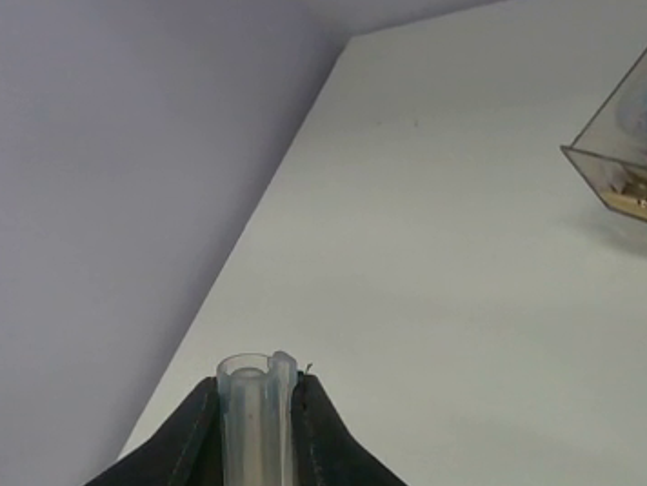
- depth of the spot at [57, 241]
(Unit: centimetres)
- 67cm.
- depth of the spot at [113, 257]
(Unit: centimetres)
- 71cm.
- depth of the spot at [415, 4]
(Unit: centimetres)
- 76cm.
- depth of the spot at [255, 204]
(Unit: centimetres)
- 81cm.
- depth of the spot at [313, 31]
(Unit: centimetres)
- 85cm.
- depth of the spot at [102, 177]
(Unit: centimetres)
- 70cm.
